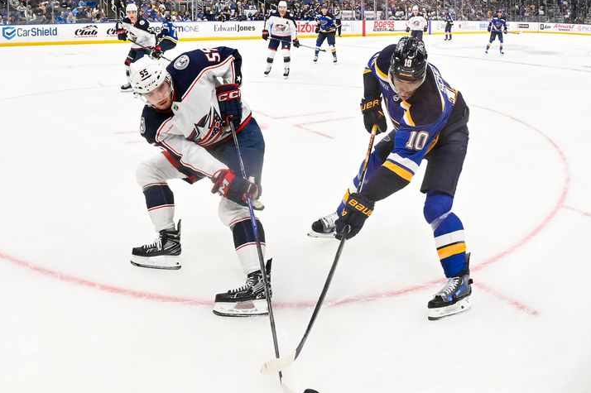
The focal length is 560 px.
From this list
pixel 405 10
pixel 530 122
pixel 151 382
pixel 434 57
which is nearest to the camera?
pixel 151 382

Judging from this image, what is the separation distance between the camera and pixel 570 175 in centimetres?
421

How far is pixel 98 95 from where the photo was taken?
746 centimetres

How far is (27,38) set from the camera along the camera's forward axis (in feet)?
46.8

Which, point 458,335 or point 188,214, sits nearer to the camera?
point 458,335

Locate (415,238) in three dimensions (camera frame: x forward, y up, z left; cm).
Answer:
(310, -23, -66)

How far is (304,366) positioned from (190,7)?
16.6m

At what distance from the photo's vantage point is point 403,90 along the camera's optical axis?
224cm

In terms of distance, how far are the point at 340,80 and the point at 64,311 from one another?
732 cm

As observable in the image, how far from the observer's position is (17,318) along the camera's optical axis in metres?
2.29

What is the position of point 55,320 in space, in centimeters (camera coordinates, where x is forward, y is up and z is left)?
(227, -50, 97)

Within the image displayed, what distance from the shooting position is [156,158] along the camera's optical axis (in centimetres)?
266

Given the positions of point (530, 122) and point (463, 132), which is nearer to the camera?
point (463, 132)

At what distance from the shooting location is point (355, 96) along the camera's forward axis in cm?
770

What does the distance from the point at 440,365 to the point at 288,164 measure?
2.77 meters

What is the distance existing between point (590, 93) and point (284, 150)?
5.08m

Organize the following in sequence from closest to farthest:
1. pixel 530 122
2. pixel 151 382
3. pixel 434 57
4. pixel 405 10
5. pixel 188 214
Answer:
pixel 151 382
pixel 188 214
pixel 530 122
pixel 434 57
pixel 405 10

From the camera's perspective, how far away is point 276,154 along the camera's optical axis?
4.84 metres

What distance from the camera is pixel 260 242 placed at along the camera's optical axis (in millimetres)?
2377

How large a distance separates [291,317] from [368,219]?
1.22 m

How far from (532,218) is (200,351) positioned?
2.24m

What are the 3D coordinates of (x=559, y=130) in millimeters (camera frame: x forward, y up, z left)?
(5635, 666, -2653)

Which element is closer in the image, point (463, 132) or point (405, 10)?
point (463, 132)
